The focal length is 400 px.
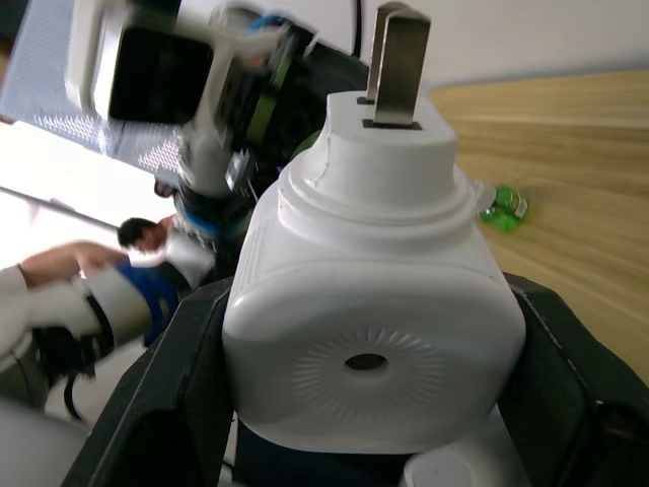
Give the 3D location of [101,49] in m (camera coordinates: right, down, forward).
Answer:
(-0.077, -0.067, 0.134)

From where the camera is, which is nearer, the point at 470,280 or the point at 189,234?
the point at 470,280

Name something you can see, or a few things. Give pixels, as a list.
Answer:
- person [142,237]

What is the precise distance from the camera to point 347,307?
6.5 centimetres

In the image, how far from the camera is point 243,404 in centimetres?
8.0

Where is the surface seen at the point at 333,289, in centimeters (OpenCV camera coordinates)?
(0.1, 0.7, 6.3)

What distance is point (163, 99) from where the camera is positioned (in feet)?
0.503

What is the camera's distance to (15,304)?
265 millimetres

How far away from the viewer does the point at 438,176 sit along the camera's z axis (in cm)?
6.6

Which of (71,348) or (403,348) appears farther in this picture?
(71,348)

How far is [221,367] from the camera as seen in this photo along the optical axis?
0.242 feet

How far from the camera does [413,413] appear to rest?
84mm

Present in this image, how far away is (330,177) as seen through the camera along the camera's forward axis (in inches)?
2.68

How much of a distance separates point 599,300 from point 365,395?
34.9 cm

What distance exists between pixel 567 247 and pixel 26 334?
456mm

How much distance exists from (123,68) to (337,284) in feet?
0.404

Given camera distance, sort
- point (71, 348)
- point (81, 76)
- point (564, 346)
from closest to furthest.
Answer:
point (564, 346) → point (81, 76) → point (71, 348)

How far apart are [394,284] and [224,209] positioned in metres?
0.261
